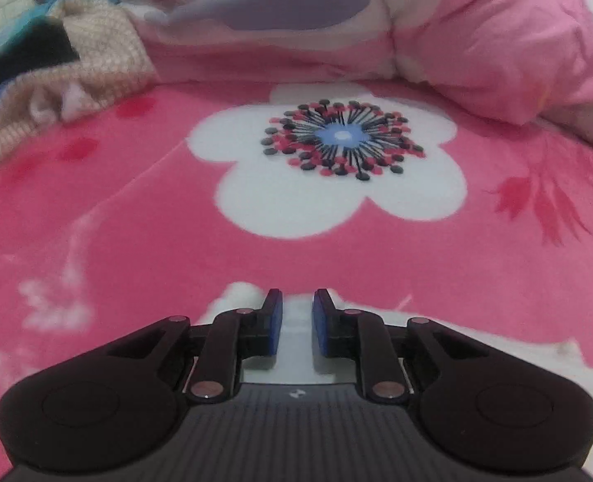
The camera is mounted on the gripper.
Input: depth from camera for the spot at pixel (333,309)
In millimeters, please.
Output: Somewhere near 106 millimeters.
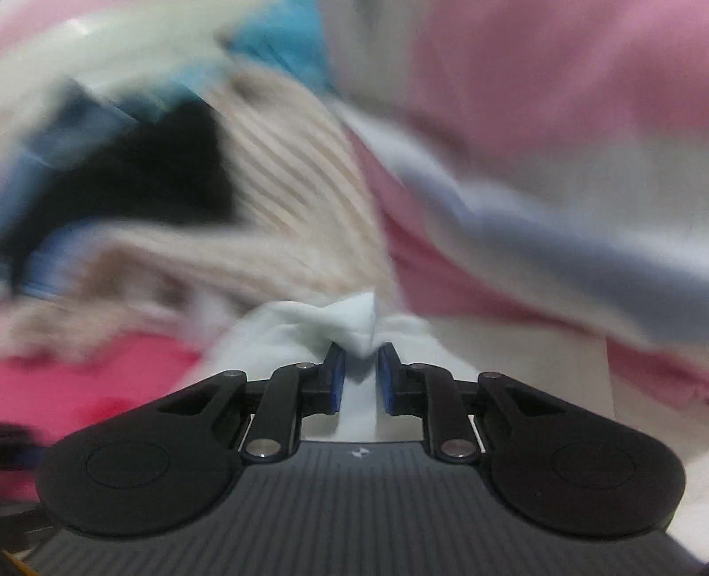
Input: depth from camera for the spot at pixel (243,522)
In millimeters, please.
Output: Somewhere near 38 millimeters.
